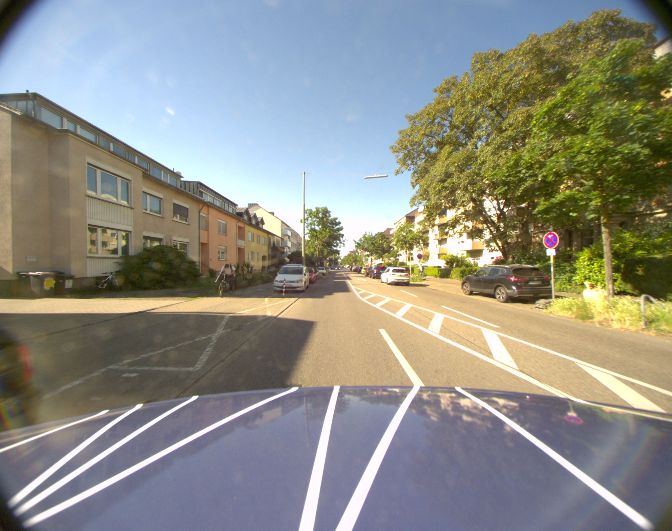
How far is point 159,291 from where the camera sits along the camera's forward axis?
1369 cm

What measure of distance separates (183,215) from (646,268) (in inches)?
1113

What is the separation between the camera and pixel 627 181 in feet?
19.3

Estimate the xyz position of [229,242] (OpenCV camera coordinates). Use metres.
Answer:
(-13.34, -3.19, 29.17)

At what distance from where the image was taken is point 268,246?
45.2m

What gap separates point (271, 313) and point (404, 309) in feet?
16.0

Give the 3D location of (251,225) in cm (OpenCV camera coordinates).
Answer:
(-1325, -653, 3645)

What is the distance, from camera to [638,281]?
29.9 feet

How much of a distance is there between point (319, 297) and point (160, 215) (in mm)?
14872

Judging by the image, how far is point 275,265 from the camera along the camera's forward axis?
45.4 m

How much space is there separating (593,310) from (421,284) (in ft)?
46.5

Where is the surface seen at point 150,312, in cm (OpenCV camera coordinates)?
(-642, 151, 812)

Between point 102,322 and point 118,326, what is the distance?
0.85 m

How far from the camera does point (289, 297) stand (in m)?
12.6

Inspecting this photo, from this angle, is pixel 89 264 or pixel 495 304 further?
pixel 89 264

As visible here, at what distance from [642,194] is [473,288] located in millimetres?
6698

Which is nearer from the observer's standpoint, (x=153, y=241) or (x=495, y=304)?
(x=495, y=304)

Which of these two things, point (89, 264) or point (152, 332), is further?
point (89, 264)

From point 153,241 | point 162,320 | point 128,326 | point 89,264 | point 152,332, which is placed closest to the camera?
point 152,332

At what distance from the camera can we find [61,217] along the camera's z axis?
1108 centimetres

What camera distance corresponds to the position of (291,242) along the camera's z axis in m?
60.2

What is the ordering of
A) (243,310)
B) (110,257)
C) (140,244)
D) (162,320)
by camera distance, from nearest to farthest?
1. (162,320)
2. (243,310)
3. (110,257)
4. (140,244)

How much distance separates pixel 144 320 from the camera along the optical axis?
7.05 m
